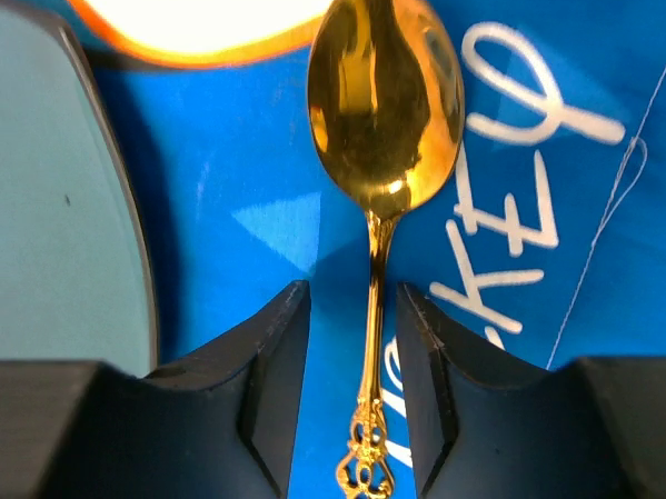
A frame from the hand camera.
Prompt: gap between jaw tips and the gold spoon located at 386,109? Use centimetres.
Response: ~6.4 cm

